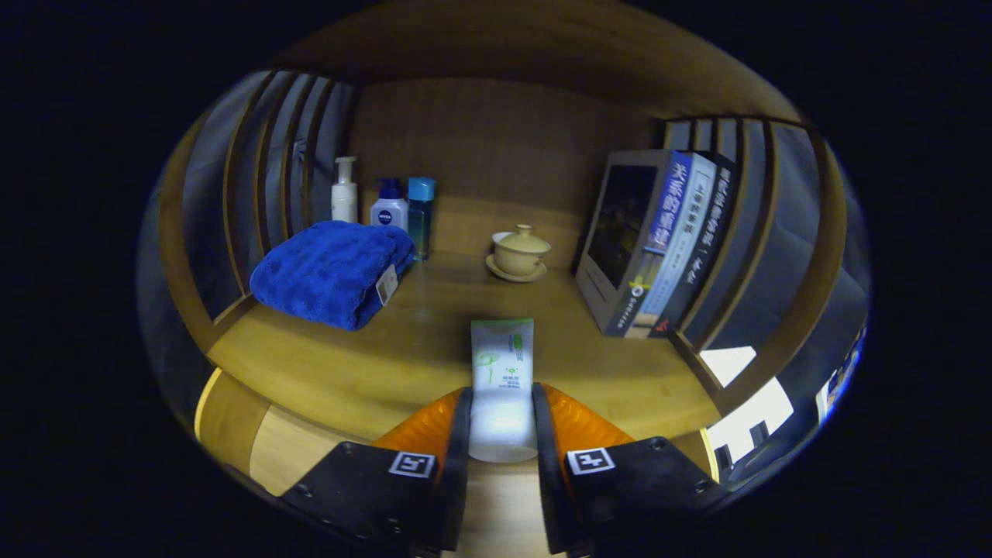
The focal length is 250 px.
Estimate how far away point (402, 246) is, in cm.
31.7
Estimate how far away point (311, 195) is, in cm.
28.6
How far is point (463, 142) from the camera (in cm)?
35.1
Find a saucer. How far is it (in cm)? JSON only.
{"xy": [501, 273], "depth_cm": 37.6}
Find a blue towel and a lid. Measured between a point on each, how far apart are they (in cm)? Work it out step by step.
Blue towel: at (315, 277), depth ~ 21.5 cm
Lid: at (518, 241), depth ~ 35.5 cm
Offset across the image ~ 22.9 cm
Depth offset = 35.5 - 21.5 = 14.0 cm
Distance = sqrt(offset across the image**2 + depth offset**2) = sqrt(22.9**2 + 14.0**2) = 26.8 cm
